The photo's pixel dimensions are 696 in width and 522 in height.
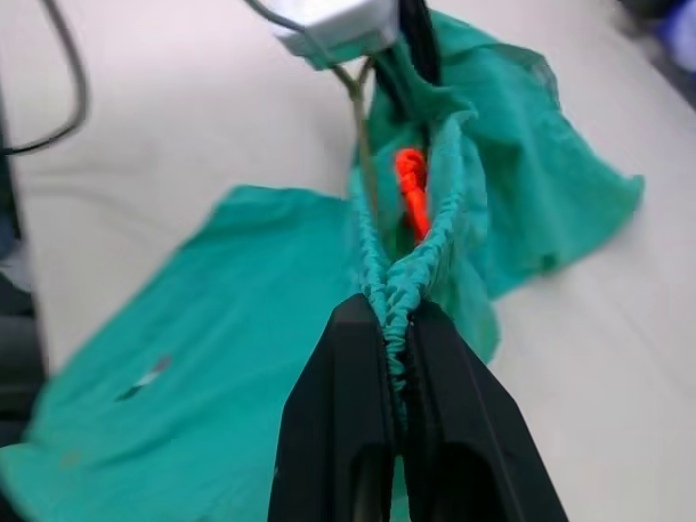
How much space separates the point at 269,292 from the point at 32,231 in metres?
0.162

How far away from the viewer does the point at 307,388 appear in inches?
2.64

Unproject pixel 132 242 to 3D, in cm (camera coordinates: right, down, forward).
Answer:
(-14.2, -1.2, 29.3)

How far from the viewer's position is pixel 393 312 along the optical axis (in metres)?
0.081

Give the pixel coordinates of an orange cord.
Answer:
(410,192)

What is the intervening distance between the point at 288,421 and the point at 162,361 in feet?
0.713

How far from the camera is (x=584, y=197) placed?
0.307 metres

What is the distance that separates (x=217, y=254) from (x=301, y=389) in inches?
9.35

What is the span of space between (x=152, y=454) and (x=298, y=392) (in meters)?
0.205

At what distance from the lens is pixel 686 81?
1.495 feet

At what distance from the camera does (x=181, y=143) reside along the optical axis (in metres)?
0.335

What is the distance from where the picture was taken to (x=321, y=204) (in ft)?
1.030

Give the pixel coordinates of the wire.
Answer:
[363, 141]

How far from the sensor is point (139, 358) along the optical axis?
0.254 meters

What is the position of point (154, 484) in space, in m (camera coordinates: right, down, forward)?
(-0.098, 0.114, 0.223)

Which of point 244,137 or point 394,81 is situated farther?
point 244,137

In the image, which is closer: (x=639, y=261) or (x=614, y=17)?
(x=639, y=261)

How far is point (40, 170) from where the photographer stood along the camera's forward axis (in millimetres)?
306

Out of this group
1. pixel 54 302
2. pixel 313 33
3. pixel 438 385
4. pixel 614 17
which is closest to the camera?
pixel 438 385
